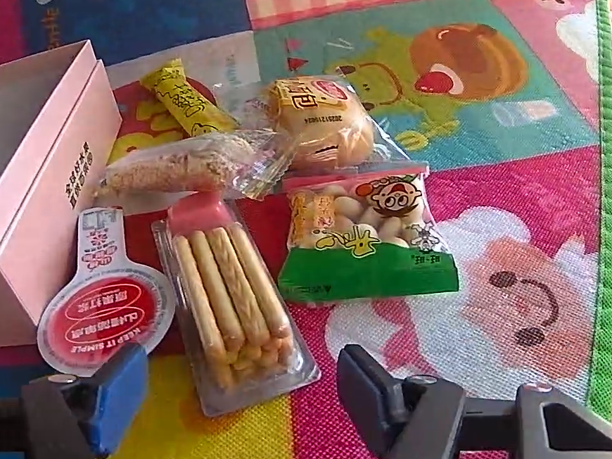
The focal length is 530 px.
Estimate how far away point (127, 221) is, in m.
0.272
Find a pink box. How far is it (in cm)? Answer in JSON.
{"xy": [38, 121], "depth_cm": 24.0}
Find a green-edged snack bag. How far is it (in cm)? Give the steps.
Position in the image: (366, 235)
Endpoints: (287, 243), (435, 228)
Size in the image = sqrt((435 - 287)**2 + (243 - 228)**2) = 149 px
Physical size ~ 6.2 cm
Distance = focal length * physical size / size in the image = 530 * 6.2 / 149 = 22.1 cm
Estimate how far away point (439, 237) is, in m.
0.207
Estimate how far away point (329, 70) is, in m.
0.358
